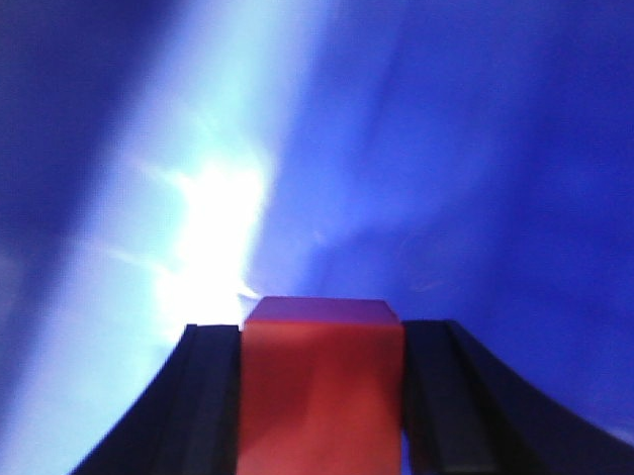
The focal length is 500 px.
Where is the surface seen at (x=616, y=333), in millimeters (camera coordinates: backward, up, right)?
(-190, -36, 112)

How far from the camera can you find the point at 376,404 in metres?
0.11

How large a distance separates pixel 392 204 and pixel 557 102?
0.08m

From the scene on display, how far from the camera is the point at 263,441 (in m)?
0.10

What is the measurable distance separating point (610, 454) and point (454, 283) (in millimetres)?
123

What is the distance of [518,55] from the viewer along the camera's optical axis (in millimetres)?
200

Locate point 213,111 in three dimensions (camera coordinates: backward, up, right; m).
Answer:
(-0.201, 0.051, -0.042)

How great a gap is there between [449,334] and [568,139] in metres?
0.13

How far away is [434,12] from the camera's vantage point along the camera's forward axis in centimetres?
20.3

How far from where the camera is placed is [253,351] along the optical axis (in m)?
0.10

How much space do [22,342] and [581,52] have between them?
24.4 cm

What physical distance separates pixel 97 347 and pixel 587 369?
0.601 ft

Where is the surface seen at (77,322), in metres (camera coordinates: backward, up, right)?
(-0.193, -0.032, -0.091)

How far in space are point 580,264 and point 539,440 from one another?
0.14 meters

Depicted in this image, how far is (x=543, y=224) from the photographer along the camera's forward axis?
0.19m

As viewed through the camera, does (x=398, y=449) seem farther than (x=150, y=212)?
No

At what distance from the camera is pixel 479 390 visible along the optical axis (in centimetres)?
8.9

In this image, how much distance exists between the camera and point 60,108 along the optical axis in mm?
197

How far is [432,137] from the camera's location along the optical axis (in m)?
0.20

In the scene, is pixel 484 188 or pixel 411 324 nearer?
pixel 411 324
